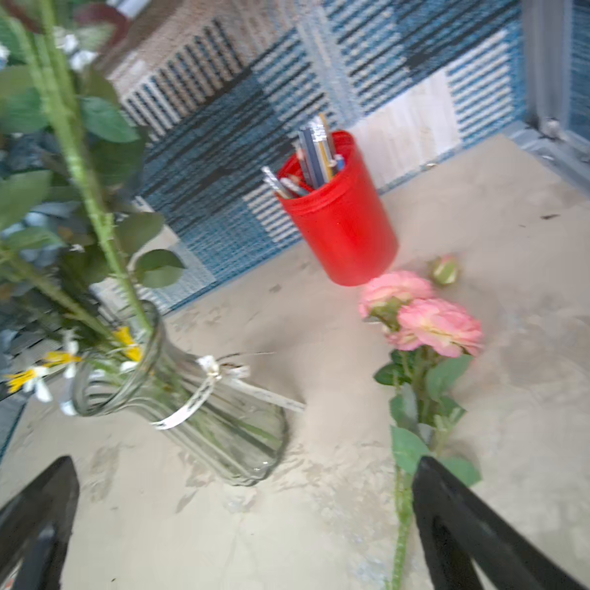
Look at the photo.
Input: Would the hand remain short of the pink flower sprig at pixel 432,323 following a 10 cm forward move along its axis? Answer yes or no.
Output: yes
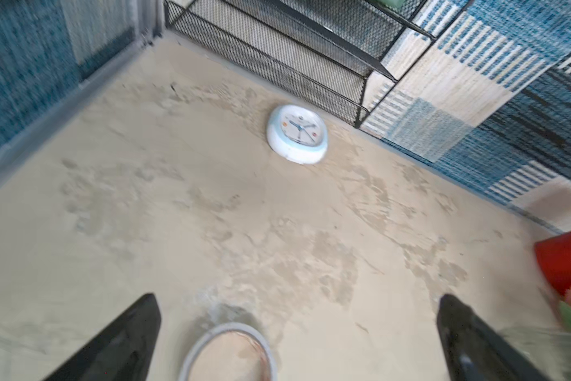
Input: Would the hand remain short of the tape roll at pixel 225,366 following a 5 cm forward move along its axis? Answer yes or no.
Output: yes
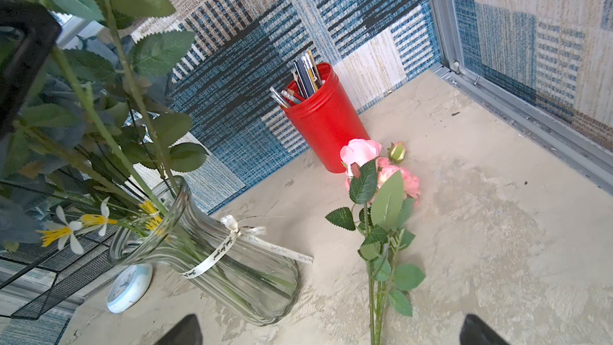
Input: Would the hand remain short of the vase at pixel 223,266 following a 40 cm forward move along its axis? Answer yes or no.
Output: no
